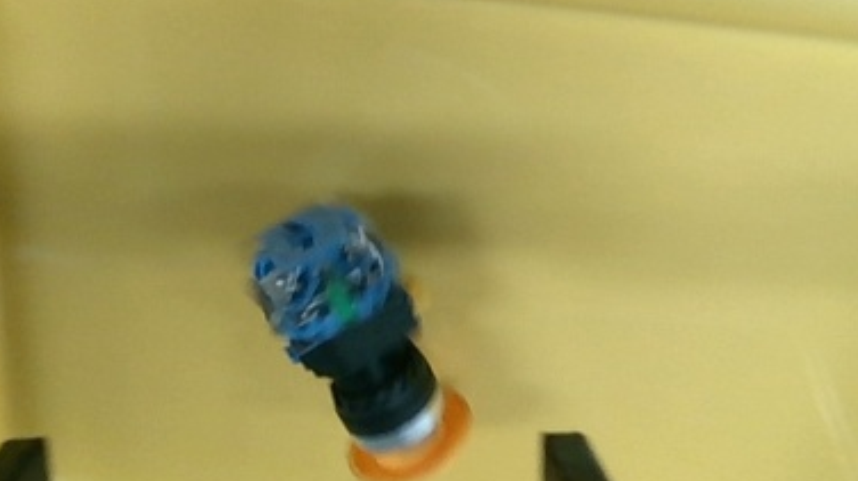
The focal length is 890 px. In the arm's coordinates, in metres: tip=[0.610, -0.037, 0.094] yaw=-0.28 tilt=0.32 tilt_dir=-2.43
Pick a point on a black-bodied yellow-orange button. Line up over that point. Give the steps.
Black-bodied yellow-orange button: pixel (352, 347)
Going straight down, the gripper lands at: (354, 276)
Offset right in the image ≈ 0.001 m
Offset up in the image ≈ -0.017 m
Image right, in the arm's axes = (cos(yaw), sin(yaw)) = (cos(-0.28), sin(-0.28)) = (0.961, -0.276)
Image up, in the arm's axes = (-sin(yaw), cos(yaw)) = (0.276, 0.961)
Move = offset right × image right + offset up × image up = 0.001 × (0.961, -0.276) + (-0.017) × (0.276, 0.961) = (-0.004, -0.017) m
Target = tip + move = (0.610, -0.037) + (-0.004, -0.017) = (0.606, -0.054) m
Distance to move = √((-0.004)² + (-0.017)²) = 0.017 m
Lined up already (within 0.02 m)? 0.017 < 0.02, so yes
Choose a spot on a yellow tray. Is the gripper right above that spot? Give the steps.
Yellow tray: pixel (713, 176)
Going straight down, the gripper lands at: (354, 276)
Offset right in the image ≈ 0.090 m
Offset up in the image ≈ 0.019 m
Image right, in the arm's axes = (cos(yaw), sin(yaw)) = (cos(-0.28), sin(-0.28)) = (0.961, -0.276)
Image up, in the arm's axes = (-sin(yaw), cos(yaw)) = (0.276, 0.961)
Move = offset right × image right + offset up × image up = 0.090 × (0.961, -0.276) + 0.019 × (0.276, 0.961) = (0.092, -0.007) m
Target = tip + move = (0.610, -0.037) + (0.092, -0.007) = (0.702, -0.044) m
Distance to move = √(0.092² + (-0.007)²) = 0.092 m
Lined up (within 0.02 m)? 0.092 ≥ 0.02, so no
